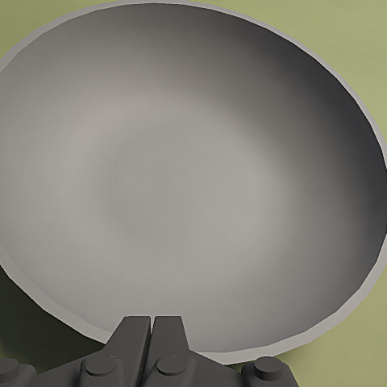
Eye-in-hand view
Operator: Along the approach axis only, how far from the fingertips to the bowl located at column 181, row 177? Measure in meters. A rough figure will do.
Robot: 0.09m in the pointing direction.
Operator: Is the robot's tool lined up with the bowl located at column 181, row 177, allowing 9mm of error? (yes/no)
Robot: no
